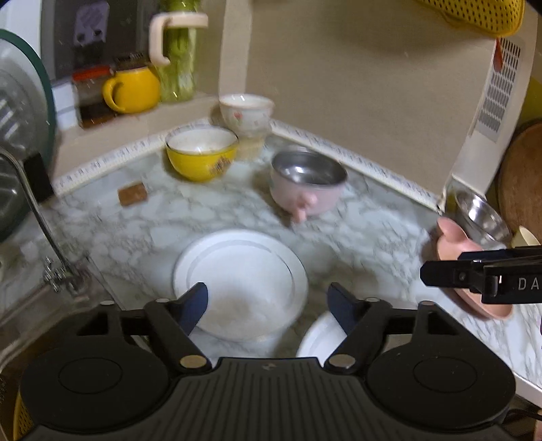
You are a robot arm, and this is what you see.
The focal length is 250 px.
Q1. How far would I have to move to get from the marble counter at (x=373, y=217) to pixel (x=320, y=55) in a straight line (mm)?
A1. 317

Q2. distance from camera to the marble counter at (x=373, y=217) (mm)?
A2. 427

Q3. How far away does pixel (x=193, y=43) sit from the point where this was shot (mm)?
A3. 392

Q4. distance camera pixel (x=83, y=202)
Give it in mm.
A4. 341

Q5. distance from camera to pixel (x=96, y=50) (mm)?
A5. 282

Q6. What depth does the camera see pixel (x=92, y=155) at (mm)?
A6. 333

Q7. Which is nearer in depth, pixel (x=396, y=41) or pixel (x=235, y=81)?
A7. pixel (x=396, y=41)

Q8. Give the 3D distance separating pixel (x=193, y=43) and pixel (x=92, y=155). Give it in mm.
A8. 289

